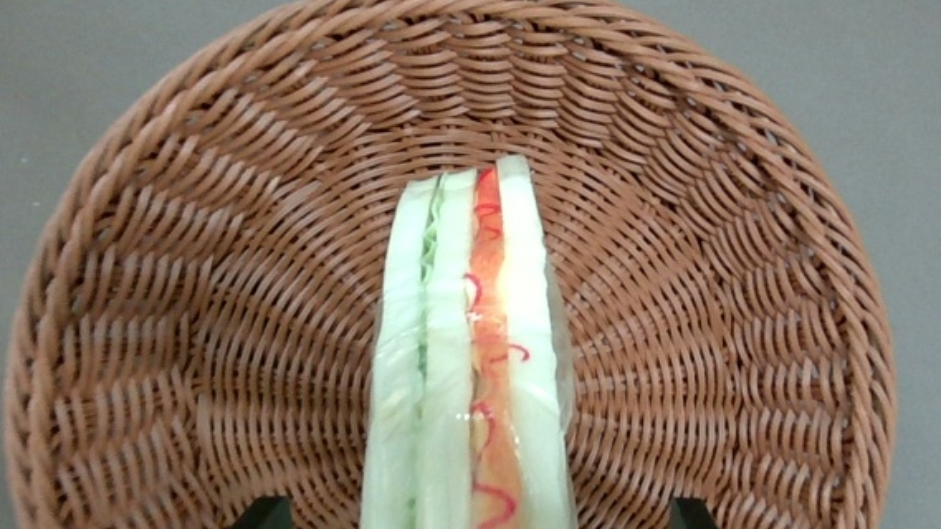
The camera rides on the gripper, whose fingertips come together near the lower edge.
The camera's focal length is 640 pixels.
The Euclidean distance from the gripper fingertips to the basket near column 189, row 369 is 15 centimeters.
